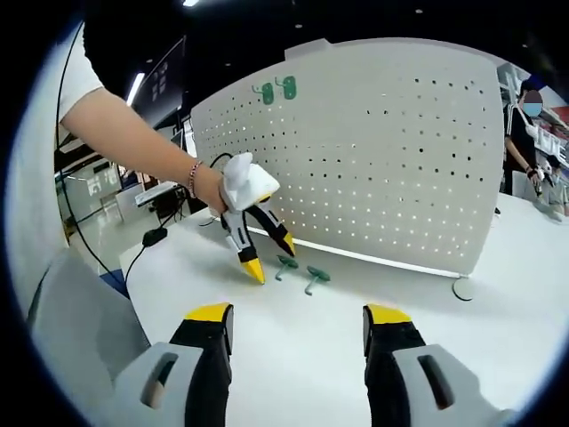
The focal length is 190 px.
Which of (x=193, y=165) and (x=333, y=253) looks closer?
(x=193, y=165)

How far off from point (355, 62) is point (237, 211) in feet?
0.962

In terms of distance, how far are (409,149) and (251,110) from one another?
304 mm

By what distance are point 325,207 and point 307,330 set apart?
210 millimetres

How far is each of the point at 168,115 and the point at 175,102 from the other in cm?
7.9

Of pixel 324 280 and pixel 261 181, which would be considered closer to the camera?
pixel 261 181

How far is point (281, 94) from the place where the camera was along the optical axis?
0.933ft

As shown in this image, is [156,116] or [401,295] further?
[156,116]

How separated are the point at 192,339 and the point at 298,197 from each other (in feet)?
1.043

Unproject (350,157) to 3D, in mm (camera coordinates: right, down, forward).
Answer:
(87, -95, 273)

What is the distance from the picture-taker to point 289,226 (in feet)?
1.336

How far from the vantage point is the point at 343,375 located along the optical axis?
0.148 m

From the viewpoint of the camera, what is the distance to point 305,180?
33.7cm

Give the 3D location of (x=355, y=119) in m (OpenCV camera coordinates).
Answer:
(0.090, -0.148, 0.243)

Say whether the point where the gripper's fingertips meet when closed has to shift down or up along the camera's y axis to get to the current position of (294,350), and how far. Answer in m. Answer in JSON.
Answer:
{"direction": "down", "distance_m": 0.105}

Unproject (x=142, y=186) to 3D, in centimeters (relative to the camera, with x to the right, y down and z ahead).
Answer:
(-375.1, -80.0, 347.4)

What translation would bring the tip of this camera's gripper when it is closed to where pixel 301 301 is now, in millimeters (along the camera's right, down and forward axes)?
(-1, 68, 137)

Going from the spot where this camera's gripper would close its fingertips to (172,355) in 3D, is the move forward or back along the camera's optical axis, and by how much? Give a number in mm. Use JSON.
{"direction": "back", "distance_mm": 80}

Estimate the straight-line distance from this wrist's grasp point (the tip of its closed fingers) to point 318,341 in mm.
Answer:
121

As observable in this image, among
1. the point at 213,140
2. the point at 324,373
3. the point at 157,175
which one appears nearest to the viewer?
the point at 324,373

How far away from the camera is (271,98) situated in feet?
0.977

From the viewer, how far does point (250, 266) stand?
11.21 inches

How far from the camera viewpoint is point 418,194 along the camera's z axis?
0.235m

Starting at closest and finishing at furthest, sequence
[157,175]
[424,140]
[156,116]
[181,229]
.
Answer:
[424,140] < [157,175] < [181,229] < [156,116]

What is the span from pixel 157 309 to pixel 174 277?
0.094 m

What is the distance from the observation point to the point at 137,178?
346.3cm

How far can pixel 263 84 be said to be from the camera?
0.291 meters
